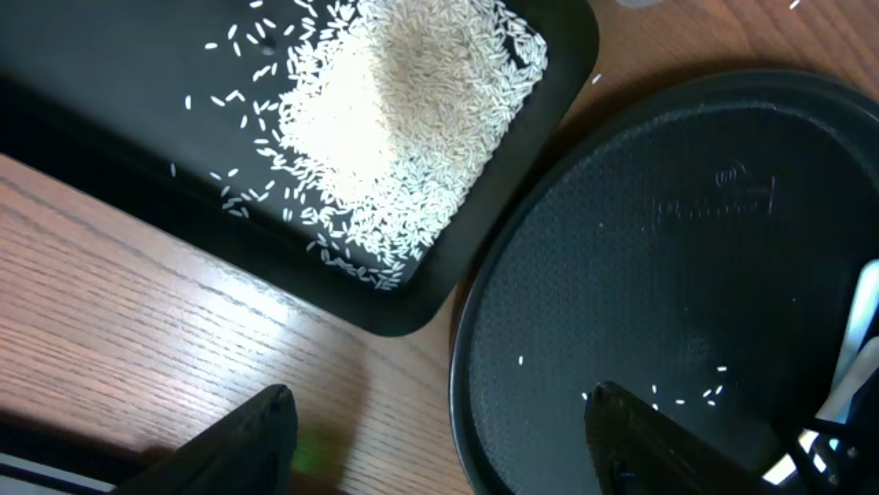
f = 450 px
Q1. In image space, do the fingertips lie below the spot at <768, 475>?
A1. no

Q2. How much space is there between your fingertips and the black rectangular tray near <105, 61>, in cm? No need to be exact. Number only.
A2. 23

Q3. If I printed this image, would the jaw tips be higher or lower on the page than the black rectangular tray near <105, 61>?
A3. lower

